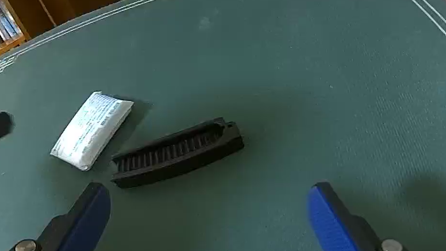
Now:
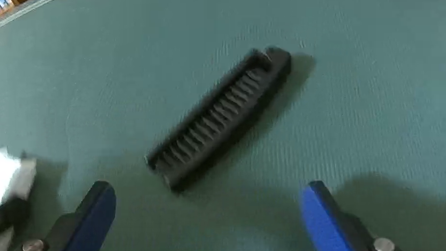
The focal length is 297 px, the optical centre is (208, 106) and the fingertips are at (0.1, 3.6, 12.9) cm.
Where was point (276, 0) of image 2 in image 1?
[260, 33]
